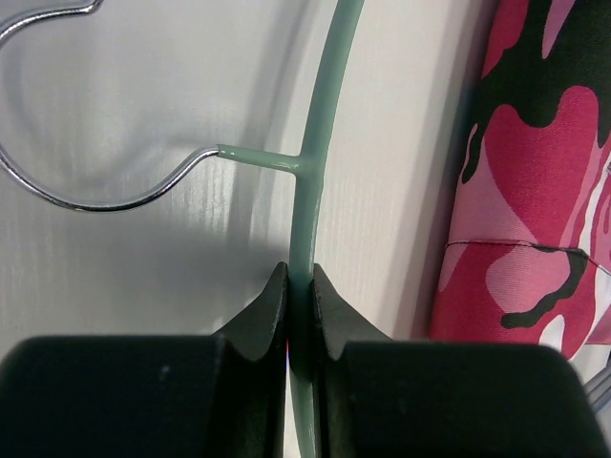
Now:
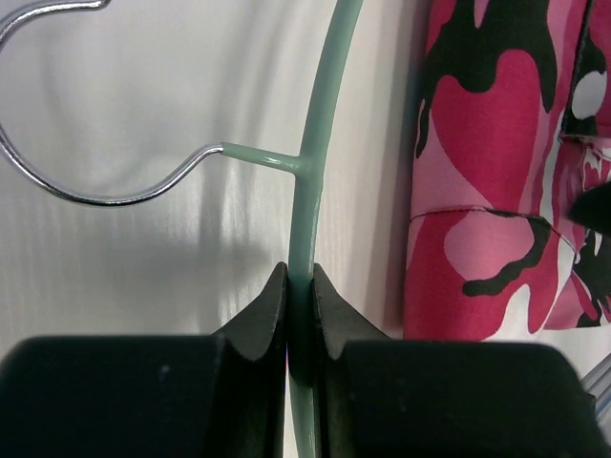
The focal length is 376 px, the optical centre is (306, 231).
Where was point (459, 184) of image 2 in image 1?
[507, 217]
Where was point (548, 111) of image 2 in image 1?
[601, 145]
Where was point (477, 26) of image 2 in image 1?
[544, 57]
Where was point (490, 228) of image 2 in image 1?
[533, 263]
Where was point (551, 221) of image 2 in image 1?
[588, 252]
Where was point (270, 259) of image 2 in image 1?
hidden
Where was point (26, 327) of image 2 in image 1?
hidden
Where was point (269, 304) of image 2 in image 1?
on the gripper
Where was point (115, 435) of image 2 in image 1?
on the gripper
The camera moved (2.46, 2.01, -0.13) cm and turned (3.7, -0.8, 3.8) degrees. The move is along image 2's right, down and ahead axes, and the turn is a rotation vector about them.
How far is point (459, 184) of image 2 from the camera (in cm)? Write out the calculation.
In image 1: (507, 217)
Lens distortion: small
Without the rotation = (507, 217) rotated by (-3.7, 0.8, -3.8) degrees = (513, 228)
Parallax in x = 513 - 459 = 54 px
Pixels from centre = 513 - 306 = 207 px
Depth = (focal length × move right - pixels from centre × move ahead) / parallax = (376 × 2.46 - 207 × (-0.13)) / 54 = (924.96 - (-26.91)) / 54 = 951.87 / 54 = 17.6 cm
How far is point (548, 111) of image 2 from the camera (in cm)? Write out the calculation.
In image 1: (601, 145)
Lens distortion: small
Without the rotation = (601, 145) rotated by (-3.7, 0.8, -3.8) degrees = (600, 150)
Parallax in x = 600 - 548 = 52 px
Pixels from centre = 600 - 306 = 294 px
Depth = (focal length × move right - pixels from centre × move ahead) / parallax = (376 × 2.46 - 294 × (-0.13)) / 52 = (924.96 - (-38.22)) / 52 = 963.18 / 52 = 18.5 cm
